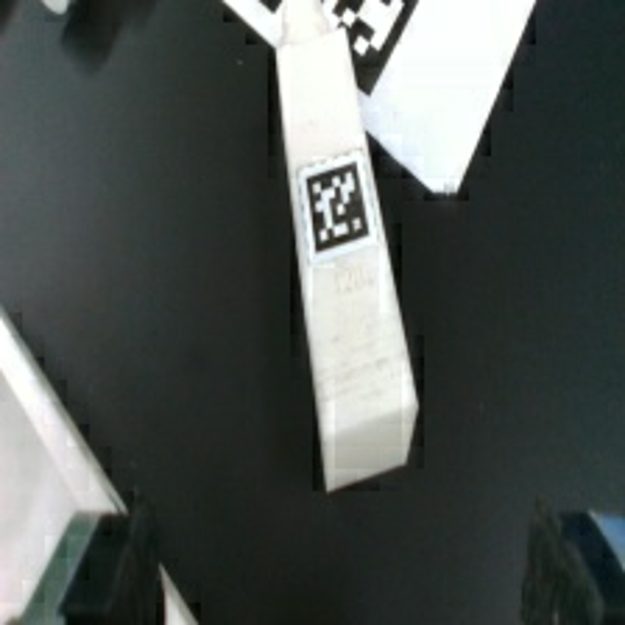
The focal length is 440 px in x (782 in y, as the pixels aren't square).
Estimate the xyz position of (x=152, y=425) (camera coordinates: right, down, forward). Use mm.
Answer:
(-64, 26, 171)

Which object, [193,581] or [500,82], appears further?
[500,82]

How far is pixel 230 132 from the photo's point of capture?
212mm

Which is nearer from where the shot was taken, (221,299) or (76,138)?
(221,299)

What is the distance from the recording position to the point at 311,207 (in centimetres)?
16.2

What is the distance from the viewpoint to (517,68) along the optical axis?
217 millimetres

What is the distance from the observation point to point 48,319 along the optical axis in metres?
0.187

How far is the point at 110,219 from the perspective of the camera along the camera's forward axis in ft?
0.657

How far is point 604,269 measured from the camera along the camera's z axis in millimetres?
183

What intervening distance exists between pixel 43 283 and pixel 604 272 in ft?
0.779

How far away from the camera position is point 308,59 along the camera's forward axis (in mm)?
184

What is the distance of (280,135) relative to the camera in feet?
0.692

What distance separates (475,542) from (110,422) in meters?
0.138

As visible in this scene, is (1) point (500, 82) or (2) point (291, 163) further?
(1) point (500, 82)

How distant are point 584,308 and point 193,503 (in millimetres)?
159

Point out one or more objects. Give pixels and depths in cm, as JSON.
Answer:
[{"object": "leg", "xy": [350, 266], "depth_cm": 15.4}]

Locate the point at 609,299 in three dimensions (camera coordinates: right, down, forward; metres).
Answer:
(0.118, -0.002, 0.179)
